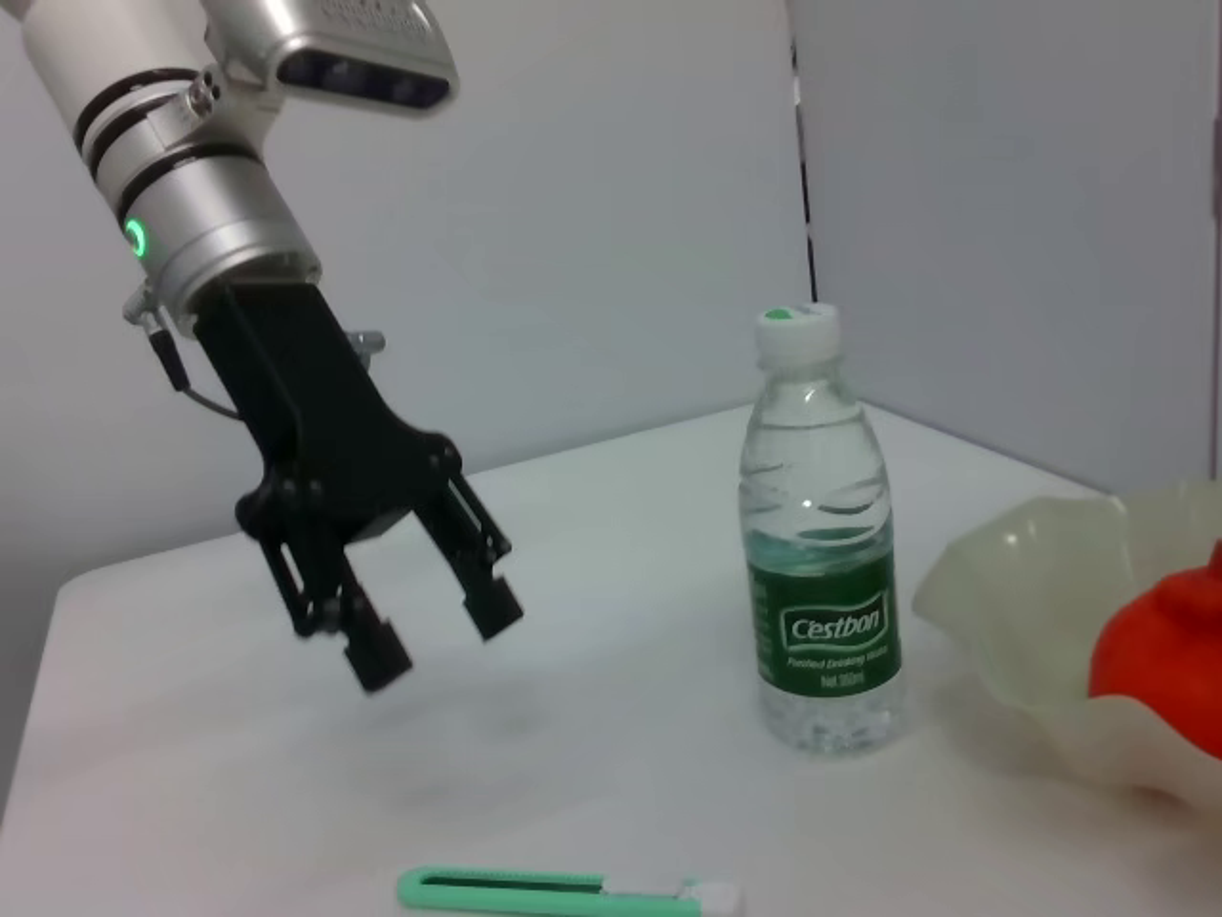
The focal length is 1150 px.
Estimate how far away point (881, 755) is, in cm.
47.0
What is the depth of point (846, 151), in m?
0.861
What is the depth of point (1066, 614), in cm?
52.0
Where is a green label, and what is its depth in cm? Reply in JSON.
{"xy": [825, 629], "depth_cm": 45.0}
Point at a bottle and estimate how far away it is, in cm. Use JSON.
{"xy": [812, 491], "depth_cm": 44.0}
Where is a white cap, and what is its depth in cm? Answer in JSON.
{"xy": [799, 335], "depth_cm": 42.7}
